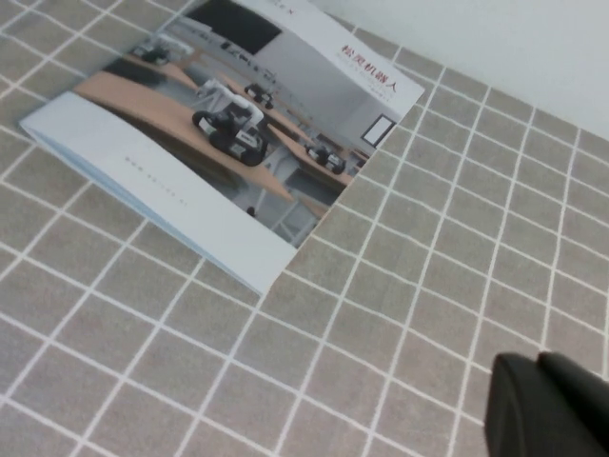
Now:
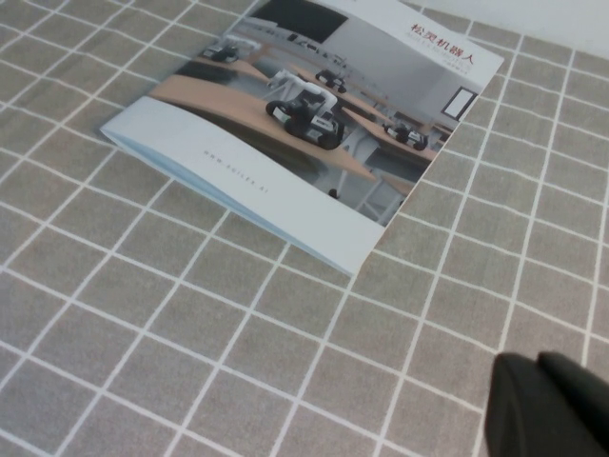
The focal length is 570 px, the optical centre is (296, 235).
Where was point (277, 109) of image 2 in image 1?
[203, 120]
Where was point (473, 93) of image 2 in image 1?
[392, 122]
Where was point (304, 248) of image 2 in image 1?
[218, 264]
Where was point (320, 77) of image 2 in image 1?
[249, 91]
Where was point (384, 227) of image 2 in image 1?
[297, 248]
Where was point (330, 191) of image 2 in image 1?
[248, 209]
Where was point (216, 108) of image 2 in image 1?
[142, 112]
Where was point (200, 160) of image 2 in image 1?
[121, 167]
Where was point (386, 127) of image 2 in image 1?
[308, 148]
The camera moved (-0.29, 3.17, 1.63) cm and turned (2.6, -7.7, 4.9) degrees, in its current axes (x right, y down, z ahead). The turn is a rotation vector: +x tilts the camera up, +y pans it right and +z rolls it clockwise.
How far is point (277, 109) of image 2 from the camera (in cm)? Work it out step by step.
Match in image 1: (203, 120)
Lens distortion: small
Without the rotation = (203, 120) rotated by (-2.6, 7.7, -4.9) degrees = (273, 153)
Shift in y = 153 - 109 = 44 px
Pixels from centre = 153 - 235 = -82 px
Depth = (focal length * move down - pixels from centre * move ahead) / shift = (570 * 3.17 - (-82) * 1.63) / 44 = (1806.9 - (-133.66)) / 44 = 1940.56 / 44 = 44.1 cm
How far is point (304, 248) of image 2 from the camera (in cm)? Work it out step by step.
Match in image 1: (218, 264)
Lens distortion: small
Without the rotation = (218, 264) rotated by (-2.6, 7.7, -4.9) degrees = (299, 293)
Shift in y = 293 - 248 = 45 px
Pixels from centre = 293 - 235 = 58 px
Depth = (focal length * move down - pixels from centre * move ahead) / shift = (570 * 3.17 - 58 * 1.63) / 45 = (1806.9 - 94.54) / 45 = 1712.36 / 45 = 38.1 cm
